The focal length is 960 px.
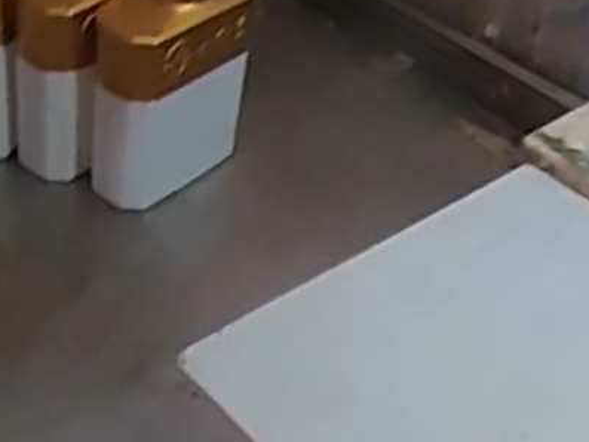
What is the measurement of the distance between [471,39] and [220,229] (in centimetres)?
29.1

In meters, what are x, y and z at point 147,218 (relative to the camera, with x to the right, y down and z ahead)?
(-0.096, -0.001, 0.619)

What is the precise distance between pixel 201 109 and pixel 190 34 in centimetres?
6.4

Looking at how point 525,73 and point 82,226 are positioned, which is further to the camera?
point 525,73

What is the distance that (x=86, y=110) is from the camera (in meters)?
0.587

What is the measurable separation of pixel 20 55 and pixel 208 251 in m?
0.169

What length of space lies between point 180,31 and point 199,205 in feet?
0.409

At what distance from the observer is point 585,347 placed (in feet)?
1.487

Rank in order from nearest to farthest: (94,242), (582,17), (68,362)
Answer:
(68,362) < (94,242) < (582,17)

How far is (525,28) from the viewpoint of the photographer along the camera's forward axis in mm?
750

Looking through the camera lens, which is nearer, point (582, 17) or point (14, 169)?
point (14, 169)

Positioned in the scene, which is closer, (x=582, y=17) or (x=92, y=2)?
(x=92, y=2)

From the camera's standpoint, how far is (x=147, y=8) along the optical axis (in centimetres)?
56.0

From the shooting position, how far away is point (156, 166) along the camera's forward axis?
0.609 meters

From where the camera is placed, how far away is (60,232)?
609 mm

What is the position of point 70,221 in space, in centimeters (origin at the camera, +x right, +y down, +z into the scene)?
(-14.6, 0.0, 61.4)

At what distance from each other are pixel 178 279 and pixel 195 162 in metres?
0.086

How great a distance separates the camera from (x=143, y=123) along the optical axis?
58.4 cm

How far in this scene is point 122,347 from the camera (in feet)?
1.802

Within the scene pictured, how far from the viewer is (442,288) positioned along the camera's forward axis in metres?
0.445

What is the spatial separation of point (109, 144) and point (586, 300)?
297mm

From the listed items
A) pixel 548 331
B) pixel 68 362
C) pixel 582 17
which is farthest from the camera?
pixel 582 17

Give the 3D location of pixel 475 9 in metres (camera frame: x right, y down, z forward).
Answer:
(0.143, -0.168, 0.775)
